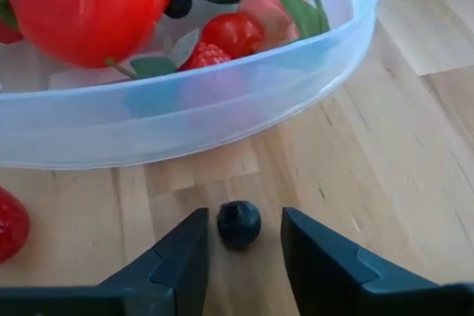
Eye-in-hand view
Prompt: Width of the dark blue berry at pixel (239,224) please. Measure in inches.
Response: Something like 0.6 inches.

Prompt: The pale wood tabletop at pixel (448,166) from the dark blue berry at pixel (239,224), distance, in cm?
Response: It comes to 9.4 centimetres.

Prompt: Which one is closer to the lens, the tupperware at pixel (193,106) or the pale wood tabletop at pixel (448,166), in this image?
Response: The tupperware is closer to the camera.

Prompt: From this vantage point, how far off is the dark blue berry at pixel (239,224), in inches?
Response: Depth: 4.2 inches.

